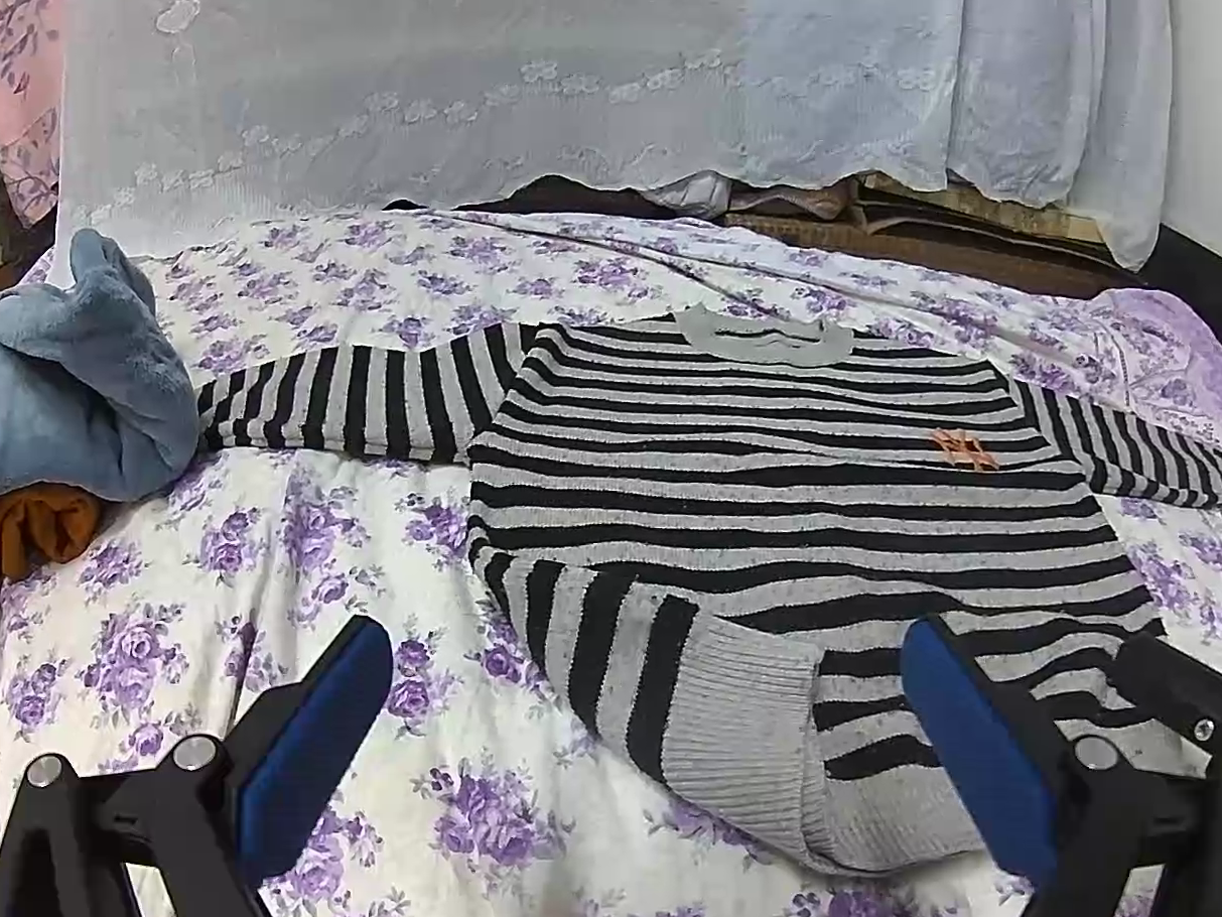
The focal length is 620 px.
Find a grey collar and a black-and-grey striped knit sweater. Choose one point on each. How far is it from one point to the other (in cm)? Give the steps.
Grey collar: pixel (729, 336), depth ≈ 55.2 cm
Black-and-grey striped knit sweater: pixel (717, 518), depth ≈ 35.1 cm
Offset in the image plane ≈ 14.7 cm
Depth offset = 55.2 − 35.1 = 20.1 cm
Straight-line distance = √(offset in the image plane² + depth offset²) = √(14.7² + 20.1²) = 24.9 cm
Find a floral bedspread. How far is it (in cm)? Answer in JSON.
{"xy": [511, 914], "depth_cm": 17.7}
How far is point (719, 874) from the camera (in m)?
0.195
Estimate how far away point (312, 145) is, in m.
0.768
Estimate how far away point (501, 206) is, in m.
0.853
